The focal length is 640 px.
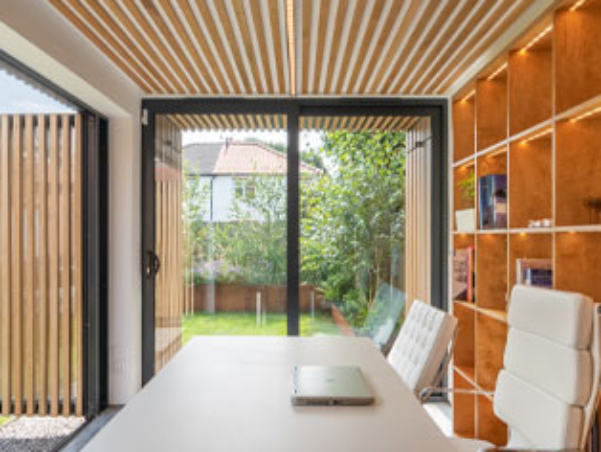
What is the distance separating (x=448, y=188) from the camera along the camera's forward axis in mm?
5690

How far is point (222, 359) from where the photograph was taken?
9.92 ft

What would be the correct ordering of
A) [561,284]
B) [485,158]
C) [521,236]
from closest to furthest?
[561,284], [521,236], [485,158]

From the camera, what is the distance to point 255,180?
582 cm

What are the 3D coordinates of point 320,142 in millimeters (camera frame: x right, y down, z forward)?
(164, -710, 5880)

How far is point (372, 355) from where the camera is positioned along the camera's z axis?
3202 mm

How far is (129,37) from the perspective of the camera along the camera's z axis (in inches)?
159

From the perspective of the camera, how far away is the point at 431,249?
5.84m

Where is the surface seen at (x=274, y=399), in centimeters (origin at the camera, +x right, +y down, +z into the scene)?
(-9, 61, 219)

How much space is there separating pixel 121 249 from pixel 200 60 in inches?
67.7

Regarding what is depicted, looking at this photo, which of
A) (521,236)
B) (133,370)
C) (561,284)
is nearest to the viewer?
(561,284)

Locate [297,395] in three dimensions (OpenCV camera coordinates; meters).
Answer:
(-0.01, 0.58, 2.13)

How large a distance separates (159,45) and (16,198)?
160 centimetres

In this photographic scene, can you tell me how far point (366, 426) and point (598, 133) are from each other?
1918mm

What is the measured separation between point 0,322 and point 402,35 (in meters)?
3.42

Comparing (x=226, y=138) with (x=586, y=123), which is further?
(x=226, y=138)

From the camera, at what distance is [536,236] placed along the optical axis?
3.74 m

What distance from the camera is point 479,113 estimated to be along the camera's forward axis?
177 inches

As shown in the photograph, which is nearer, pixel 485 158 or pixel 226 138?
pixel 485 158

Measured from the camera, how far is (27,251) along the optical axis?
4.72 meters

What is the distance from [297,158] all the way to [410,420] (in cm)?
405

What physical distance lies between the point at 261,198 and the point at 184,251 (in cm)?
84

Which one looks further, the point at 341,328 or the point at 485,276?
the point at 341,328
